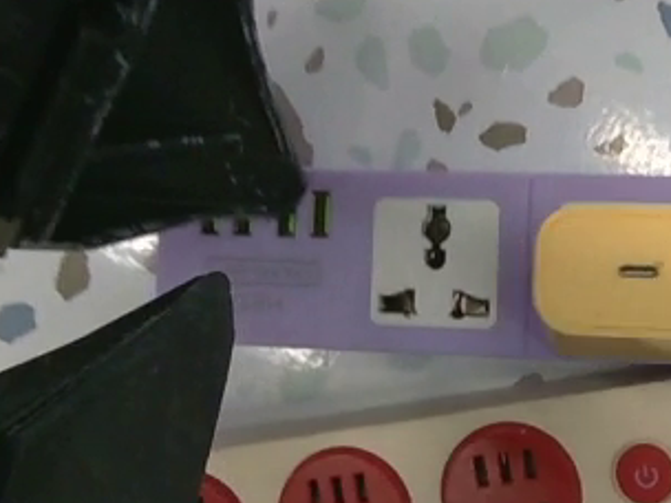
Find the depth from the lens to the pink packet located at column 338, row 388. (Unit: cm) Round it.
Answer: The camera can't see the pink packet from here.
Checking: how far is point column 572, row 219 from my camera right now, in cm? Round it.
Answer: Looking through the camera, point column 572, row 219 is about 18 cm away.
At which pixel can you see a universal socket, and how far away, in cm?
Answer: column 433, row 254, 23 cm
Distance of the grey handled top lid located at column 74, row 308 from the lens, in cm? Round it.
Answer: I don't see any grey handled top lid in this image.
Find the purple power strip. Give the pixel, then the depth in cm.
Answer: column 343, row 285, 24 cm
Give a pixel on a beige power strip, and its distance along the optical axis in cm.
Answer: column 424, row 499, 23 cm
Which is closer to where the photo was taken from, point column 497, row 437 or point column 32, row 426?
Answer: Of point column 497, row 437 and point column 32, row 426, the lower depth value goes to point column 32, row 426.
